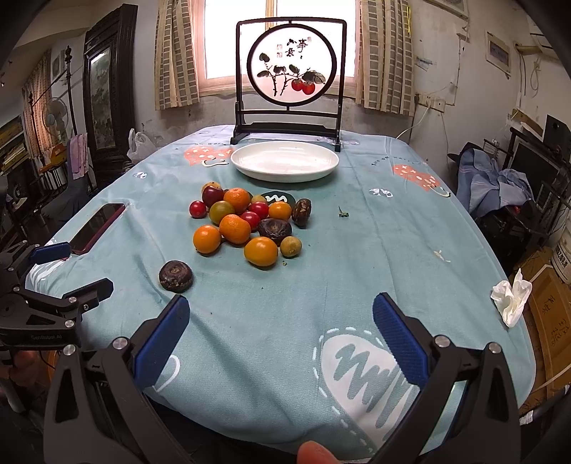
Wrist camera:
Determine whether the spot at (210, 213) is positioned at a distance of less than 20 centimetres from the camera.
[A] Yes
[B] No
B
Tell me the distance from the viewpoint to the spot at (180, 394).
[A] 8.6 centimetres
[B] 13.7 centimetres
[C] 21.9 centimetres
B
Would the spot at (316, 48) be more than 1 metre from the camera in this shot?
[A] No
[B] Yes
A
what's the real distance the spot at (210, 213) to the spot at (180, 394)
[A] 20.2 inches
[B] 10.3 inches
B
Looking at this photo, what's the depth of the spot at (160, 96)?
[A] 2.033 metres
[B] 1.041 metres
B
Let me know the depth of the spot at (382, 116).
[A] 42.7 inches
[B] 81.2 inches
A
